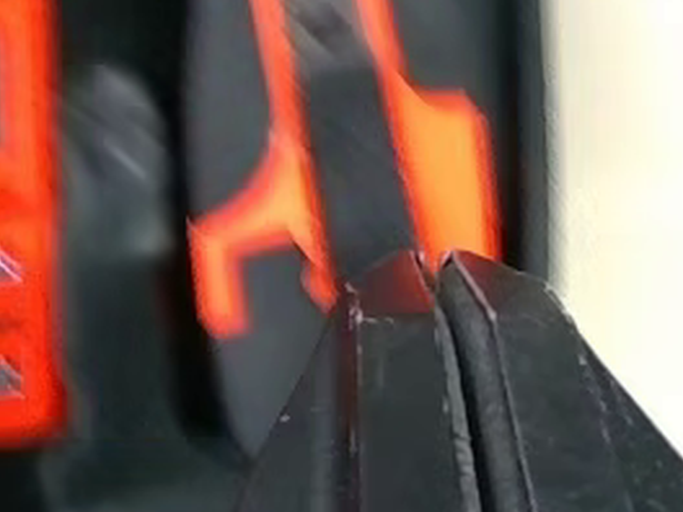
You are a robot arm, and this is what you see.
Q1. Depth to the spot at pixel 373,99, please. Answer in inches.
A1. 4.9

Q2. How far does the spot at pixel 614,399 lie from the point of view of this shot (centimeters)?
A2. 7.1

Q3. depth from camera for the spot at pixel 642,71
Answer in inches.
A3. 6.8

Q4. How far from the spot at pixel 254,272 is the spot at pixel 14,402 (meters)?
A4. 0.033

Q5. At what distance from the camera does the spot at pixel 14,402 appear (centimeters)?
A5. 12.3

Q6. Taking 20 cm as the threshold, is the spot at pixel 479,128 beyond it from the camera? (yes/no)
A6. No.

